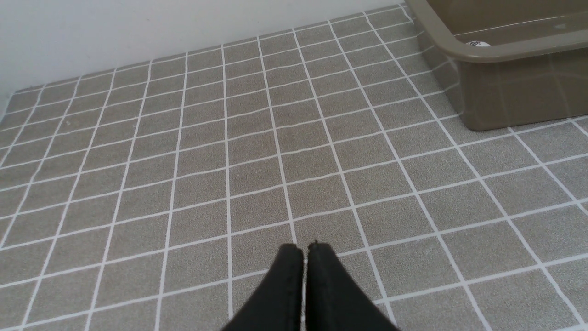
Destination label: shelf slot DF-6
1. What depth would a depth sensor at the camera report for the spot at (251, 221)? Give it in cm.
32.0 cm
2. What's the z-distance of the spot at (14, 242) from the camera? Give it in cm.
34.2 cm
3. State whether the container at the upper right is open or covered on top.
The container is open on top.
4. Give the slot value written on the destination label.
DF-6
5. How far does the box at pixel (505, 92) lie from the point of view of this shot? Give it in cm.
31.0 cm
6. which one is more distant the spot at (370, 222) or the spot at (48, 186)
the spot at (48, 186)
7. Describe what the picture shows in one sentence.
A dark gripper points over a grey-brown surface marked with a grid of pale lines, with part of a brown open-topped container at the upper right.
